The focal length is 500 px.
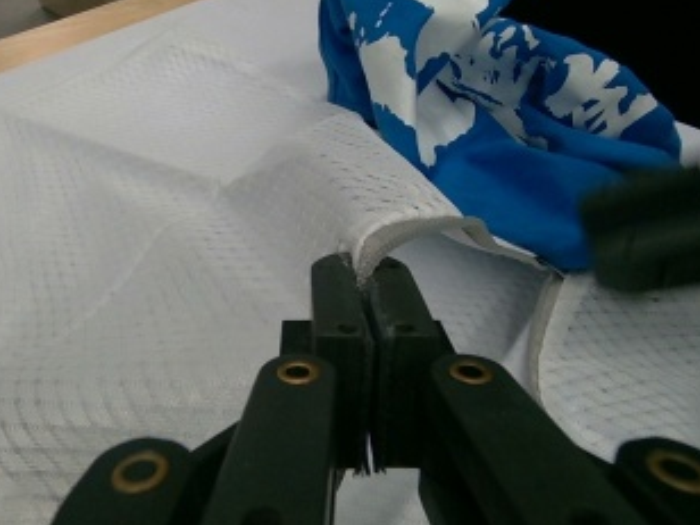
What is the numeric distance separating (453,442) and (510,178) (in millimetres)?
186

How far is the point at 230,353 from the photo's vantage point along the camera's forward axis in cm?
19.5

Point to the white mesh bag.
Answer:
(105, 242)

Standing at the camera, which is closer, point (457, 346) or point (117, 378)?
point (117, 378)

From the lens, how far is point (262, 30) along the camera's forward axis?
0.382 meters

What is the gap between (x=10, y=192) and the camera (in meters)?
0.242

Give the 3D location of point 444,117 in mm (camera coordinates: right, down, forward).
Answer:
(45, -70, 242)

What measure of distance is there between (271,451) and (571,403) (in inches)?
6.81

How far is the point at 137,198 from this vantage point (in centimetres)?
24.7

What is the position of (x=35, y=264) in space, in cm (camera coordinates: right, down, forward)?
(-14.3, 0.1, 21.2)

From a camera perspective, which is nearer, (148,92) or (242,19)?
(148,92)

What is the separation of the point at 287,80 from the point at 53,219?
18.0 centimetres

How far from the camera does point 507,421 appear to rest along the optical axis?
2.38 inches

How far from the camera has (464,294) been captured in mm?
227

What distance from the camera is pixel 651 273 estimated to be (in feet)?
0.539

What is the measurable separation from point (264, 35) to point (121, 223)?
219 millimetres

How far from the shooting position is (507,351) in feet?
0.686
